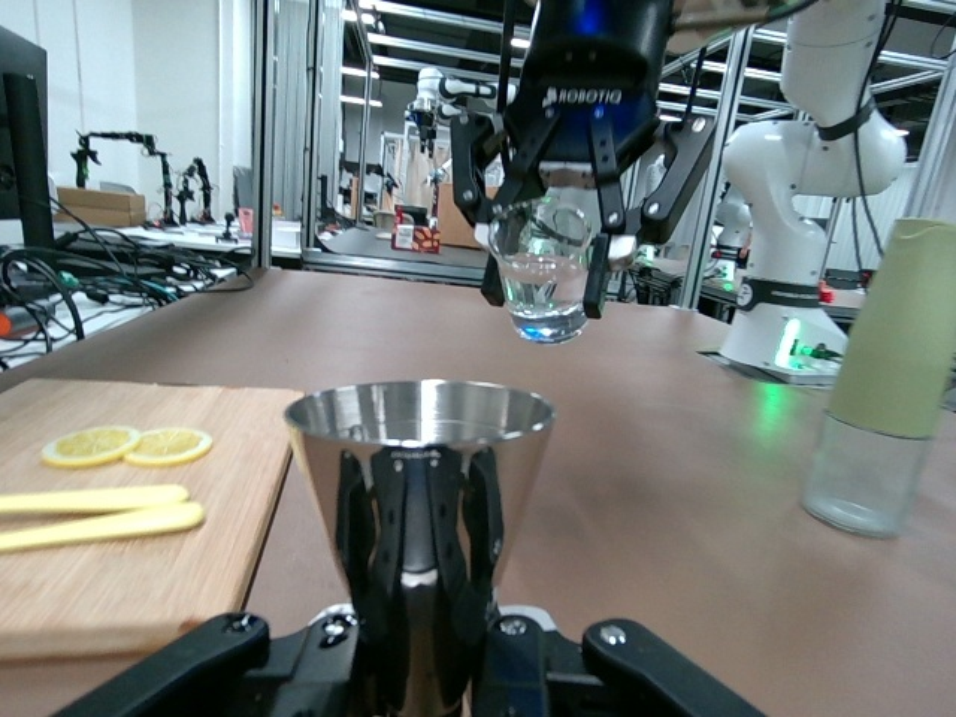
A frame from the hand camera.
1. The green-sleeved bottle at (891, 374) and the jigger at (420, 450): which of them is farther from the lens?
green-sleeved bottle
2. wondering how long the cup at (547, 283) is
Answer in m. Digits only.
0.079
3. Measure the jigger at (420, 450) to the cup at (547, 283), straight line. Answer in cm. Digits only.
22.4
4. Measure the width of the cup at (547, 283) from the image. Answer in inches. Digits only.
1.8
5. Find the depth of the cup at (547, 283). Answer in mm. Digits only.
303
